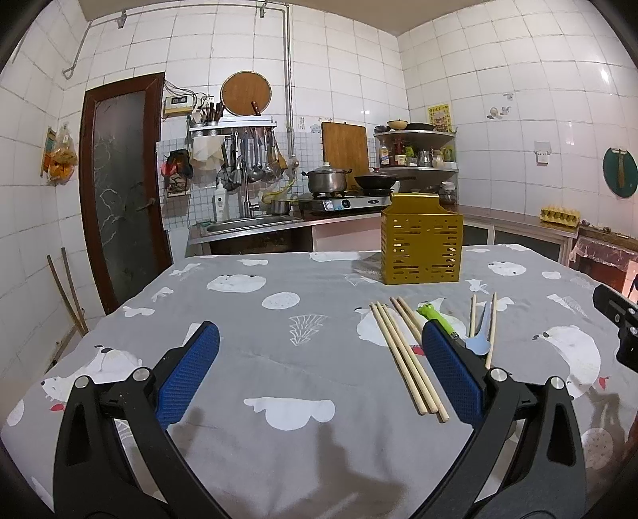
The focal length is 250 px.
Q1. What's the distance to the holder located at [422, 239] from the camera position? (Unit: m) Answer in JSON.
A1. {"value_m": 0.415}

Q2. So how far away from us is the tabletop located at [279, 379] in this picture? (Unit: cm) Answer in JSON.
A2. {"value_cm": 22.1}

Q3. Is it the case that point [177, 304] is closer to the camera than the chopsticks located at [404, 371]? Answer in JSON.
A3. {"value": false}

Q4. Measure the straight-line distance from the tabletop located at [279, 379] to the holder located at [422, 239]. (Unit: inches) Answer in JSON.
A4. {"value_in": 13.1}

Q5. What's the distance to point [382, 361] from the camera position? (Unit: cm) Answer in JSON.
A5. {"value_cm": 24.0}

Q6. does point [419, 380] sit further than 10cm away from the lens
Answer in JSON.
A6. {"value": true}

